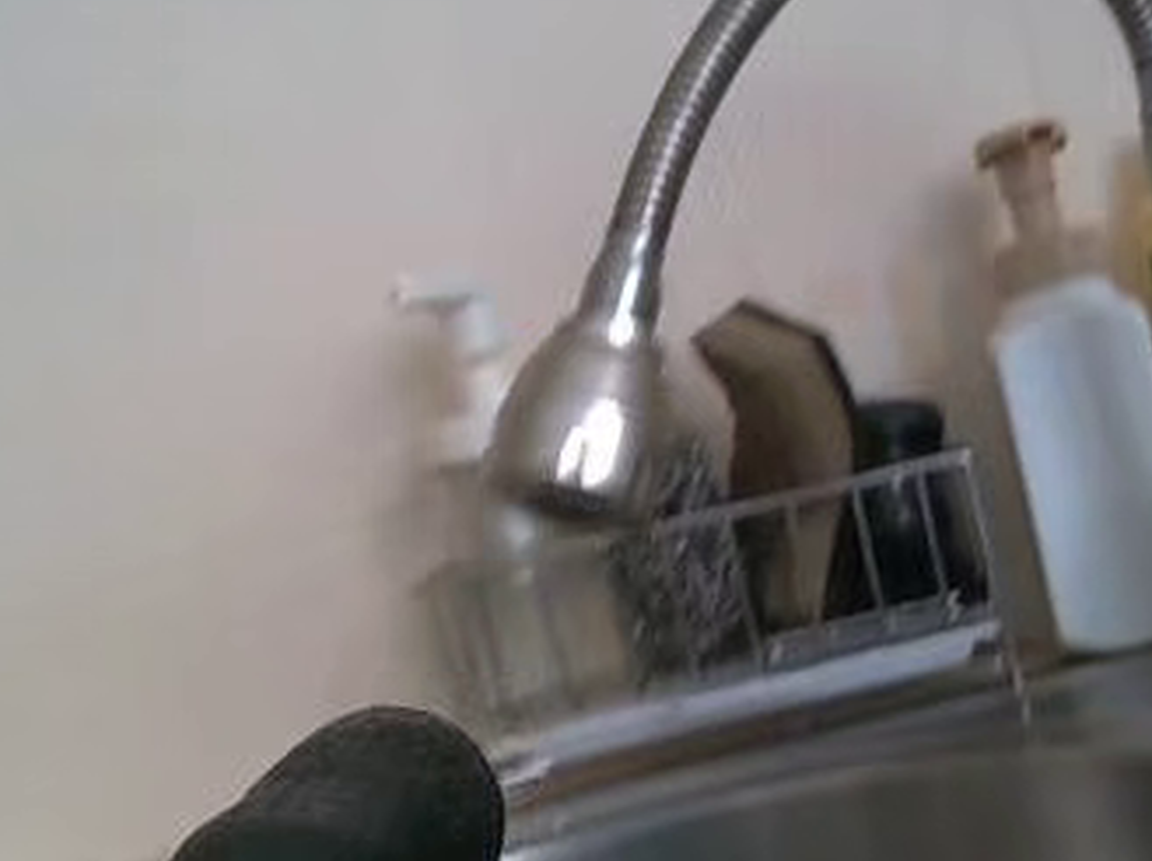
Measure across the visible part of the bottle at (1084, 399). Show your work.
Physical size ≈ 18.5 cm
Edge pixels: (1022, 128), (1141, 643)
Size in the image = √((1141 - 1022)² + (643 - 128)²) = 529 px
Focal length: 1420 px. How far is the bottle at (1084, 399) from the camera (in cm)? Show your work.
Depth = focal length · physical size / size in the image = 1420 · 18.5 / 529 = 49.7 cm
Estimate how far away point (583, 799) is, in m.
0.489
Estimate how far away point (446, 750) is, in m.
0.096
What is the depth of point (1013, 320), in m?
0.500
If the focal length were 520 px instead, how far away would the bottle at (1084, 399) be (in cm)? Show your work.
Depth = focal length · physical size / size in the image = 520 · 18.5 / 529 = 18.2 cm
